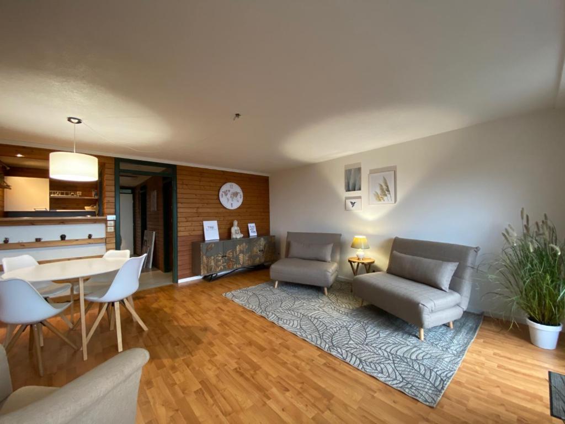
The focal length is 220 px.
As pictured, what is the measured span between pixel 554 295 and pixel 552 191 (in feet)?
3.48

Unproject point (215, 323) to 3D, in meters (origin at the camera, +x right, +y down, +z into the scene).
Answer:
(-0.79, 1.31, 2.62)

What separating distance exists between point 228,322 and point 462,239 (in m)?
3.07

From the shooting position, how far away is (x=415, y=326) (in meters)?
2.47

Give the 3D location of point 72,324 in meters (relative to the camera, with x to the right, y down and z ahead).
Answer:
(-2.41, 1.29, 2.56)

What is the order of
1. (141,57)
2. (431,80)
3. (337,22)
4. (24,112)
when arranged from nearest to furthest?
(337,22)
(141,57)
(431,80)
(24,112)

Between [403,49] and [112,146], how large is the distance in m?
3.59

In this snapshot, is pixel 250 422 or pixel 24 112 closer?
pixel 250 422

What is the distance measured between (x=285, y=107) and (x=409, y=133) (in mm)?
1848

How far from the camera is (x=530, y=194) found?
2.39 metres

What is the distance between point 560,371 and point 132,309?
3.88 m

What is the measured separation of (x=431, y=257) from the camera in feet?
9.05

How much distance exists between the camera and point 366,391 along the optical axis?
5.28 feet

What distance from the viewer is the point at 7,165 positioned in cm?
397

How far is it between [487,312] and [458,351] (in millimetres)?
1063

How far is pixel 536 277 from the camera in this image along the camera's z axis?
2.04 metres

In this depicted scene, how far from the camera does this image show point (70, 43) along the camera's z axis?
4.15 ft

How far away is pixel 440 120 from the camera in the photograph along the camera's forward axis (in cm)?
254

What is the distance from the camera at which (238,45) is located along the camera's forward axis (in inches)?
52.3

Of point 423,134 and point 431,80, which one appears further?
point 423,134

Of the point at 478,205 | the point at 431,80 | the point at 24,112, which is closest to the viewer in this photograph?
the point at 431,80

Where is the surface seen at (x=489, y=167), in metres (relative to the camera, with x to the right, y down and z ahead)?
(2.43, -0.52, 2.62)

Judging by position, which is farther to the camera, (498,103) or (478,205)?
(478,205)
